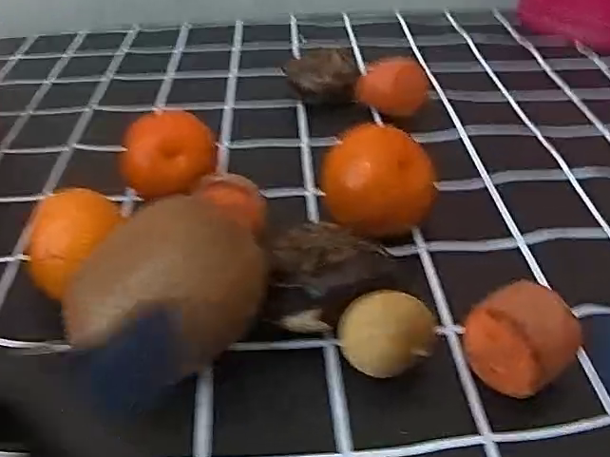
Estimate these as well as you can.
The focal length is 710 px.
To slide the white grid until it touches the small yellow-green round fruit at (387, 331), which way, left or right, must the white grid be pushed as seen in the image?
left

Suppose wrapping paper unrolled sideways across the frame reached the white grid first and the small yellow-green round fruit at (387, 331) second. Which edge, right or left, did it start at?
right

If the cut orange chunk were moved to the other side of the fuzzy brown oval kiwi, which way would it travel in the picture, right or left?
left

A curtain drawn across the picture starting from the left side would cover which first, the cut orange chunk or the fuzzy brown oval kiwi?
the fuzzy brown oval kiwi

If the lens is focused on the cut orange chunk, should I tell the photographer to turn the focus nearer or farther to sharpen the white grid?
farther

Calling sorted(objects, key=lambda o: o.y) on pixel coordinates with y pointing down, which is first, the white grid or the small yellow-green round fruit at (387, 331)?
the white grid

